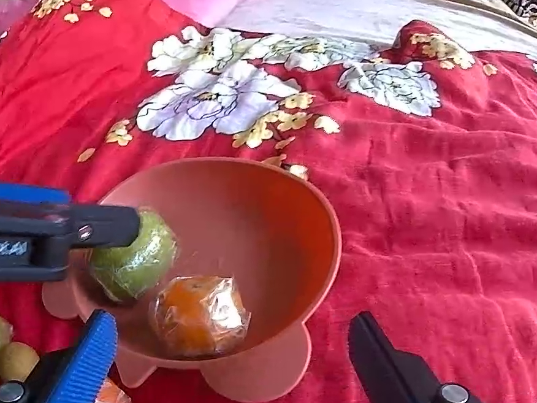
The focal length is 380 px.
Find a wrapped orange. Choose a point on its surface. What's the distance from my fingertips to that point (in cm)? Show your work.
Where the fingertips would meet: pixel (234, 324), depth ≈ 12.9 cm
Wrapped orange: pixel (201, 316), depth ≈ 15.9 cm
Ahead = object depth − fingertip depth = 15.9 − 12.9 = 3.0 cm
Right of the fingertips ≈ -1.4 cm
Down from the fingertips ≈ 0.5 cm
Distance = √(ahead² + right² + down²) = √(3.0² + (-1.4)² + 0.5²) = 3.3 cm
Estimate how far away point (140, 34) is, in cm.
43.5
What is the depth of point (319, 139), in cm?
26.0
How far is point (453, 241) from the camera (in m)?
0.188
